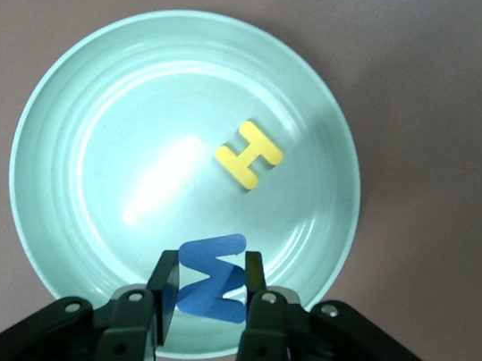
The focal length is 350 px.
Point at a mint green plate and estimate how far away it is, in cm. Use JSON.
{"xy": [119, 181], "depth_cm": 22.1}
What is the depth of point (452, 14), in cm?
19.7
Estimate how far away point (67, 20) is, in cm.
21.6
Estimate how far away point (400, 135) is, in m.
0.21
